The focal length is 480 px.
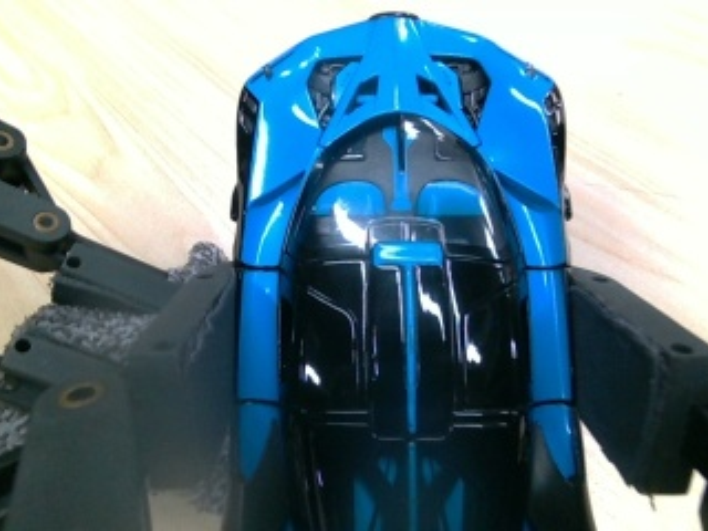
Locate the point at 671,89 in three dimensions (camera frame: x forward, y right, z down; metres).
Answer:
(0.243, 0.161, -0.089)

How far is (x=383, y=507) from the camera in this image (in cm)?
7.6

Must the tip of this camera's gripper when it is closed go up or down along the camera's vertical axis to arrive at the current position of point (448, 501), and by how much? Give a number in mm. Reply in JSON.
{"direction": "down", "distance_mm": 31}

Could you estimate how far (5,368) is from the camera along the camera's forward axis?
0.094 meters

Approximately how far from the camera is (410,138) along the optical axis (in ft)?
0.284

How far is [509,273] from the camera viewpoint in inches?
3.12

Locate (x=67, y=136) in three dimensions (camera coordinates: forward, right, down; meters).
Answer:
(0.256, -0.154, -0.069)

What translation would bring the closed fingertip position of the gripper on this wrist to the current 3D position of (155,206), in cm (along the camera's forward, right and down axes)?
(11.9, -10.4, -3.5)

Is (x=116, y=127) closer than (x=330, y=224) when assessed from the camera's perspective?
No

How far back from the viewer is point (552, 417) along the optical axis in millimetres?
76

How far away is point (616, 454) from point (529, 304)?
0.083 ft

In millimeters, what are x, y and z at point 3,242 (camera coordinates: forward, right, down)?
(110, -81, -5)

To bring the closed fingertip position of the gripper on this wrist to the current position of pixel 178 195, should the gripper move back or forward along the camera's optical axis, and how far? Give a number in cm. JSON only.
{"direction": "forward", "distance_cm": 12.1}

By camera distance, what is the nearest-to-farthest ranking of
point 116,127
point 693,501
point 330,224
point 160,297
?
point 330,224 < point 160,297 < point 693,501 < point 116,127

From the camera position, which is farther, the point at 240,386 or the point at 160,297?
the point at 160,297

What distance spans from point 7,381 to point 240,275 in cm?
5.7

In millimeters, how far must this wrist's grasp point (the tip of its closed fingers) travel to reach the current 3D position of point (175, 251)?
140

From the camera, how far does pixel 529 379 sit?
0.256 ft

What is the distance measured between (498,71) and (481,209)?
3.0 cm

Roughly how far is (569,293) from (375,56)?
57 mm

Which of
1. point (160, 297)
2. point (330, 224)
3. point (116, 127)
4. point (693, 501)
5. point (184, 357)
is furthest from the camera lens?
point (116, 127)

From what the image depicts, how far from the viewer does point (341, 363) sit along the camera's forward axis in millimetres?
77

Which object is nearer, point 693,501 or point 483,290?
point 483,290

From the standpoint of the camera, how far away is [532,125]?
0.283 feet

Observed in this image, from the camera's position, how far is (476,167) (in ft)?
0.274
